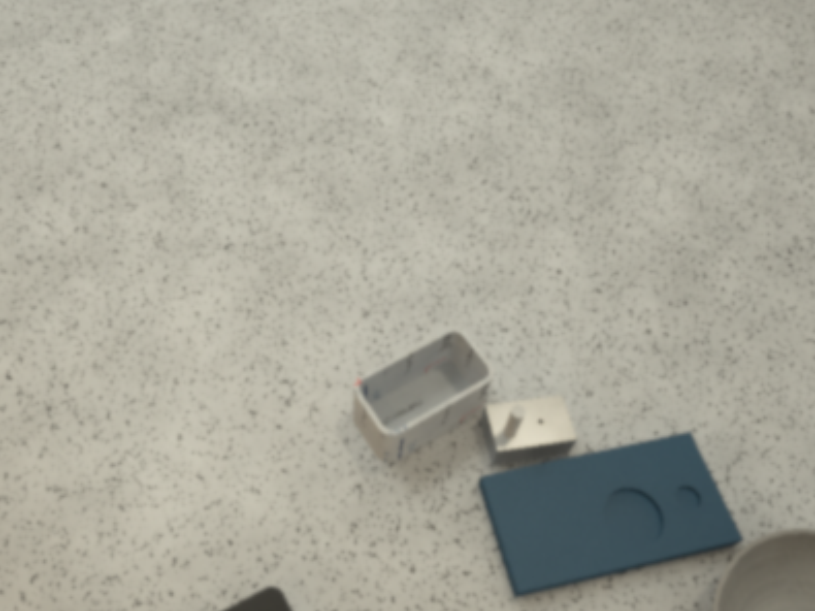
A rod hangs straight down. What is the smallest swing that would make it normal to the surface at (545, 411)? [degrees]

1

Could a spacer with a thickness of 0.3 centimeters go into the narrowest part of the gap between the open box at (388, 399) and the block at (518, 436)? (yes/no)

yes

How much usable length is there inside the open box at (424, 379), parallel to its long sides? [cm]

9.3

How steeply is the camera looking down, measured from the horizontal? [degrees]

57

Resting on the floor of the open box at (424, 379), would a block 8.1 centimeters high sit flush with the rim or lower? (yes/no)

no

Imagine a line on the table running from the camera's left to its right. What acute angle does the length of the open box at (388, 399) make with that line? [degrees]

34

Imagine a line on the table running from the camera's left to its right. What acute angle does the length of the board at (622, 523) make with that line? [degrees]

15

